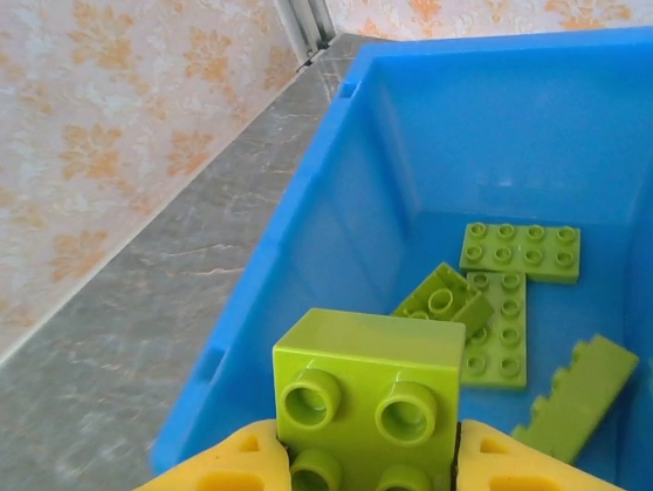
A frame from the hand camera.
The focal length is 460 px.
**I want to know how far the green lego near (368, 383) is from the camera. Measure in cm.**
About 8 cm

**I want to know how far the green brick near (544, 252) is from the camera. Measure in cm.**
About 25 cm

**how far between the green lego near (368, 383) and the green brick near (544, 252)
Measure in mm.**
About 199 mm

